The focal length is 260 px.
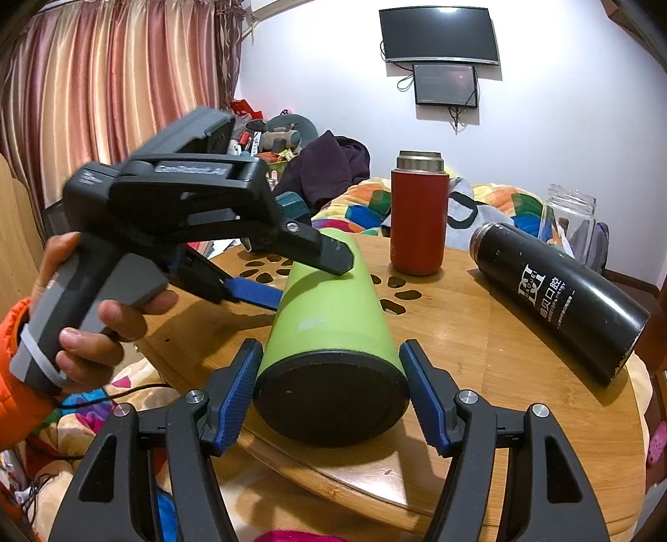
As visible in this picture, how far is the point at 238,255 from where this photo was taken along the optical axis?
0.360 m

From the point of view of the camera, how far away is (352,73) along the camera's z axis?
1.488 meters

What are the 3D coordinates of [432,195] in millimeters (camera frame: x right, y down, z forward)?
(94, -72, 231)

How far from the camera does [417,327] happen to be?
19.6 cm

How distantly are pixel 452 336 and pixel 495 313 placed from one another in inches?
2.40

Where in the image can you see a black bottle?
(557,295)

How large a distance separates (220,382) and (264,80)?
245.1 centimetres

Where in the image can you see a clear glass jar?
(569, 217)

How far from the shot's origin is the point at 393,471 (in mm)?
95

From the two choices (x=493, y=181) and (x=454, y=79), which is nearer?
(x=454, y=79)

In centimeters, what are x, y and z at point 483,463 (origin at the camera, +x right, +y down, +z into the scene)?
(3.7, 4.7, 4.4)

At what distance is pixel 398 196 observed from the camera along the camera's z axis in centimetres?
24.9

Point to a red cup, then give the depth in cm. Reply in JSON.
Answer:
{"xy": [416, 214], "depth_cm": 24.3}

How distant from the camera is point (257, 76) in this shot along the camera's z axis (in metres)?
1.782

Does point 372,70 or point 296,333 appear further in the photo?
point 372,70

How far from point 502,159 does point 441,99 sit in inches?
20.96

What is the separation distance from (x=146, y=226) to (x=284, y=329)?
0.282 ft

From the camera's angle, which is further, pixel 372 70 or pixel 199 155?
pixel 372 70

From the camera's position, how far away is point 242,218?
0.108 meters

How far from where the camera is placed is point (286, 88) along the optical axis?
174.8cm
